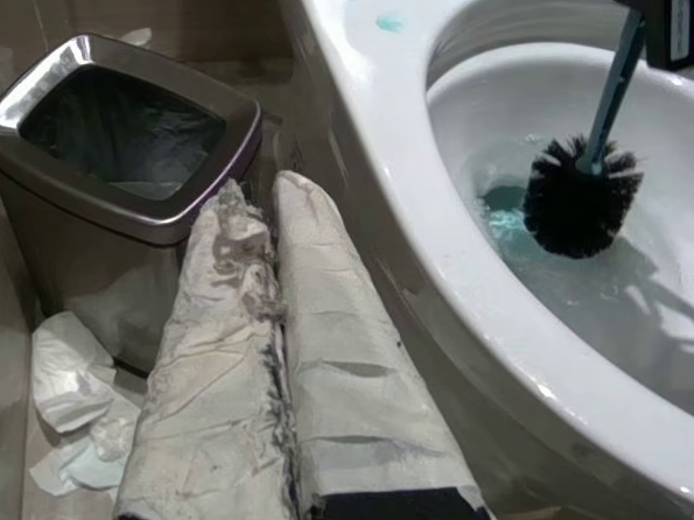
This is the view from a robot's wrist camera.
1. Which of the spot at pixel 591,307 and the spot at pixel 100,14 is at the front, depth-wise?
the spot at pixel 591,307
2. Which one is more in the foreground, the spot at pixel 616,258 or the spot at pixel 134,26?
the spot at pixel 616,258
3. Depth to the spot at pixel 668,378, please.
about 57.2 cm
4. Camera-wise, the spot at pixel 639,97 or the spot at pixel 369,201, which is closer?
the spot at pixel 369,201
